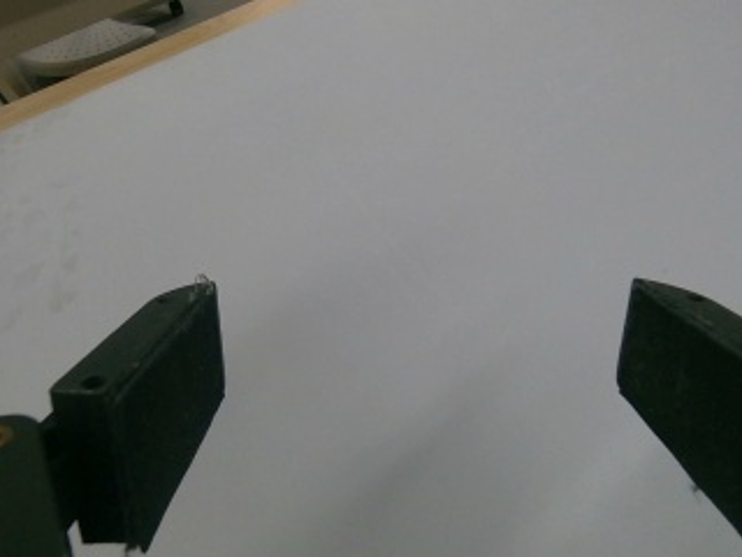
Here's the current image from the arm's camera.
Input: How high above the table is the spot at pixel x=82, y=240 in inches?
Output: 0.0
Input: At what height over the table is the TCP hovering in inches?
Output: 2.6
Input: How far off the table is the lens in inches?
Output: 6.2
